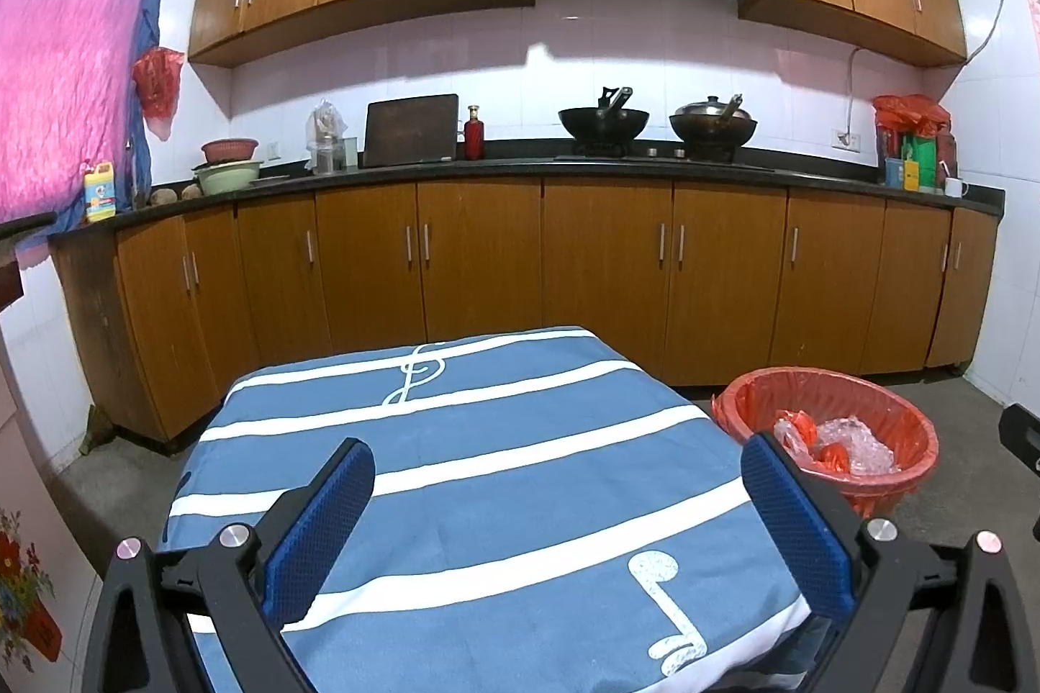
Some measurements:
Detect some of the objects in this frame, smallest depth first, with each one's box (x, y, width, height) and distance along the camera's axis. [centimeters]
red plastic bag: [816, 442, 35, 32], 42.7 cm
red trash bin: [712, 367, 227, 151], 53.4 cm
black wok: [670, 94, 87, 64], 132.7 cm
black wok: [559, 87, 90, 58], 132.9 cm
yellow bottle: [903, 159, 16, 32], 141.3 cm
red bowl: [202, 138, 57, 25], 146.7 cm
red bottle: [464, 105, 20, 55], 165.5 cm
dark cutting board: [359, 94, 100, 74], 166.9 cm

